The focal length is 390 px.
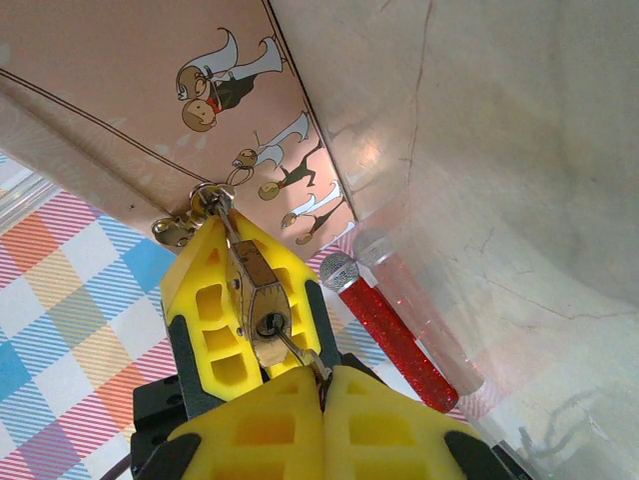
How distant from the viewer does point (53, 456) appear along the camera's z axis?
0.708 metres

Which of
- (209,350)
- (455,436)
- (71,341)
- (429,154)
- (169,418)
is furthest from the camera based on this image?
(71,341)

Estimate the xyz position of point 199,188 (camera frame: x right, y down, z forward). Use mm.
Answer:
(-47, -21, 158)

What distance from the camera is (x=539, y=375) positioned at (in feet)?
0.409

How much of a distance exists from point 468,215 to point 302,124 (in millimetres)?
93

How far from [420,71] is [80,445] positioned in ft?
2.867

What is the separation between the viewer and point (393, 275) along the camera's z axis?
0.921ft

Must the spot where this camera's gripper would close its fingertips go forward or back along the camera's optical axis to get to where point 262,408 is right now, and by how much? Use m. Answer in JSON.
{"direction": "back", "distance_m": 0.021}

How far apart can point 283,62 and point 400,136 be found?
0.207 feet

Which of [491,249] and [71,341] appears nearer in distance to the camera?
[491,249]

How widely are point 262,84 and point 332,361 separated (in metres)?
0.102

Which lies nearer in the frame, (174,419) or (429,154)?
(429,154)

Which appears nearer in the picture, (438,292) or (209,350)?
(209,350)

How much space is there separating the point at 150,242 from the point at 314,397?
726 mm

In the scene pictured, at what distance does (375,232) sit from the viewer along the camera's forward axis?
225mm

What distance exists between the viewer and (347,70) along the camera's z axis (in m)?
0.100

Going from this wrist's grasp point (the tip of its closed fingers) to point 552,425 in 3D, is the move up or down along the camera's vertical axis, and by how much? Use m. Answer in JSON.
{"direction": "down", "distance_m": 0.038}

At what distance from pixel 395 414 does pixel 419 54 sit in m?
0.063

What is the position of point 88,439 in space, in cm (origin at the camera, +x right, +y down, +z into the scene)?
(-41.1, 35.9, 70.5)

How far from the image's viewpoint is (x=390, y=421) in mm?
71

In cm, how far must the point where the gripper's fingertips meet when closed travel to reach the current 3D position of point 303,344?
4.7

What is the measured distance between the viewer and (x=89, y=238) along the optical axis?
0.741 m

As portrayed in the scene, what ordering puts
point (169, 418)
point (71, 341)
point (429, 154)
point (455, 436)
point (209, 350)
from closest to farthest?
point (455, 436) → point (429, 154) → point (209, 350) → point (169, 418) → point (71, 341)

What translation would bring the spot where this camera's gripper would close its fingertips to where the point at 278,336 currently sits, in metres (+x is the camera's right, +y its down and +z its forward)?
(-0.013, -0.006, 0.026)

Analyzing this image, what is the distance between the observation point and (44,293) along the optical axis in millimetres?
737

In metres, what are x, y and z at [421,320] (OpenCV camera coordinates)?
(0.084, 0.062, 0.306)

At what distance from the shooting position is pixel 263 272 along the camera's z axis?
12.1 cm
